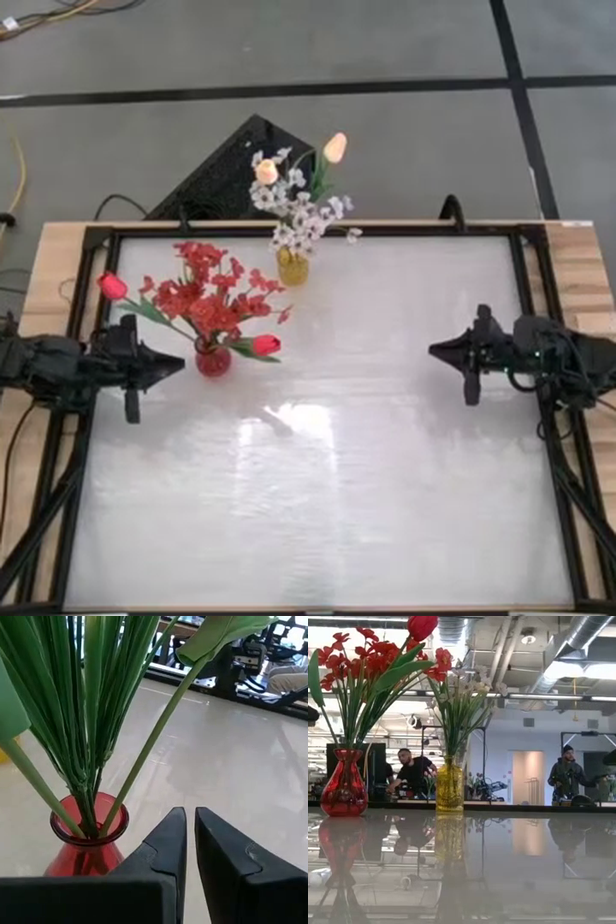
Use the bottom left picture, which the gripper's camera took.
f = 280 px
Ignoring sideways offset, the red vase at (89, 843) is ahead of the fingertips along the gripper's pointing direction by 3.1 cm.
To center on the red vase at (89, 843), the arm must translate left.
Viewed through the wrist-mounted camera, the red vase at (89, 843) is displaced vertically from the gripper's boresight by 3.2 cm down.
